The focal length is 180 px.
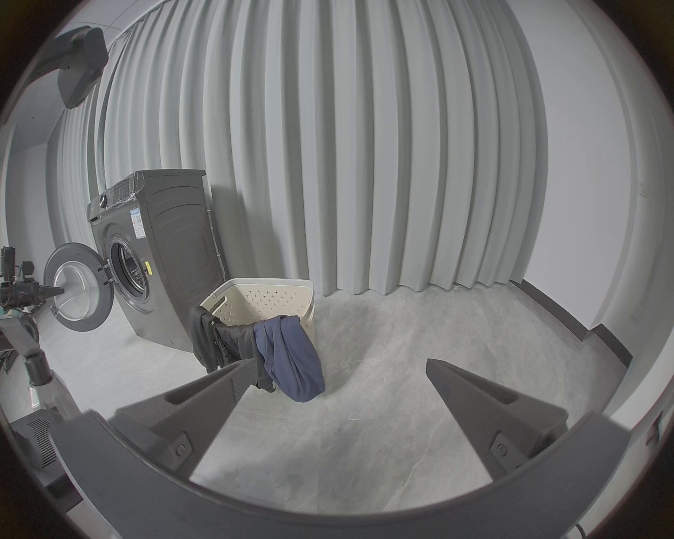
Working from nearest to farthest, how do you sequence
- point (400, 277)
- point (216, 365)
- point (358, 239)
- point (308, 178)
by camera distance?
point (216, 365) < point (308, 178) < point (358, 239) < point (400, 277)

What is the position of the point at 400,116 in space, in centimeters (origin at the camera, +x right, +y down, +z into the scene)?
(31.8, -77.9, 73.2)

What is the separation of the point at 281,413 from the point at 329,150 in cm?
118.5

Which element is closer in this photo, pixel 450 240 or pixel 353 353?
pixel 353 353

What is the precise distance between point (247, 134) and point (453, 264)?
1.456m

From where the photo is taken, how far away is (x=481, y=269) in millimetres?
1149

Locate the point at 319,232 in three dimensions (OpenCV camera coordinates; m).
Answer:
(-0.101, -0.205, 1.002)

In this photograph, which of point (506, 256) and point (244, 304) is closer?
point (244, 304)

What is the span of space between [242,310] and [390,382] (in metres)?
0.677

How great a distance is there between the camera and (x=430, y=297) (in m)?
1.138

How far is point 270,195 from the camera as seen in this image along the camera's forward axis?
3.270ft

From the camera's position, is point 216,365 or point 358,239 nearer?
point 216,365

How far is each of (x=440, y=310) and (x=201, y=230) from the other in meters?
1.389

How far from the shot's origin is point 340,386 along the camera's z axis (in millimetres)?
623

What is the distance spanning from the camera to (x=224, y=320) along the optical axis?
63.0cm

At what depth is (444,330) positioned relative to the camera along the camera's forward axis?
33.69 inches

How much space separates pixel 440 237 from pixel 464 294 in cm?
46.0

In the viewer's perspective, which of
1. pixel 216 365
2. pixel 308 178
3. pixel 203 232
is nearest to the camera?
pixel 216 365

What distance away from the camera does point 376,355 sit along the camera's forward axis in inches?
29.68

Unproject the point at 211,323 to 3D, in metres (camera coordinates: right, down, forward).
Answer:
(-0.378, 0.164, 0.474)

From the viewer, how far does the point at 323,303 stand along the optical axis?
3.747 ft

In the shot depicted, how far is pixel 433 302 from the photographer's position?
43.04 inches

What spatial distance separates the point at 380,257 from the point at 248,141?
100.6cm
